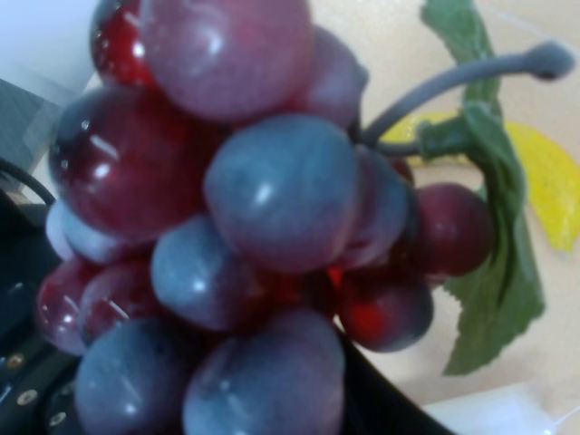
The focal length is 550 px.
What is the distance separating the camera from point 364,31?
423 millimetres

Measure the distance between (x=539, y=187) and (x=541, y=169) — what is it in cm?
1.1

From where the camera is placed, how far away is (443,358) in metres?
0.335

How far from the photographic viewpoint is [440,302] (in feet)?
1.127

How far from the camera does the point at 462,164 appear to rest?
0.357m

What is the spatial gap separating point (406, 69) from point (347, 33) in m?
0.068

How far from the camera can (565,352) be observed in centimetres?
29.8

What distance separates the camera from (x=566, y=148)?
1.035ft

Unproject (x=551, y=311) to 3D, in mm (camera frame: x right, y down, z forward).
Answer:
(139, 45, 304)

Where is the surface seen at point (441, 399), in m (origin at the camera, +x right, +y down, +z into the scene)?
(0.085, 0.098, 0.324)

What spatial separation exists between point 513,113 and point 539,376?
155 mm

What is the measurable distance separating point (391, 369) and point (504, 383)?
0.070m

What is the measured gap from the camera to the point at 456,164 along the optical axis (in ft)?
1.177

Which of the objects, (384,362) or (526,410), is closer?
(526,410)

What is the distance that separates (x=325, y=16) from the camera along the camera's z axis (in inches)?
17.73

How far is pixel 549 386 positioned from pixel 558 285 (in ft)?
0.177

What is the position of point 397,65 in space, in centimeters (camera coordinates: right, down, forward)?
(7.3, -11.6, 39.8)

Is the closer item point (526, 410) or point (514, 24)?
point (526, 410)

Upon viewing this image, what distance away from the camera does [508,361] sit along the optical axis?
1.019 feet

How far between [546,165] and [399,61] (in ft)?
0.449
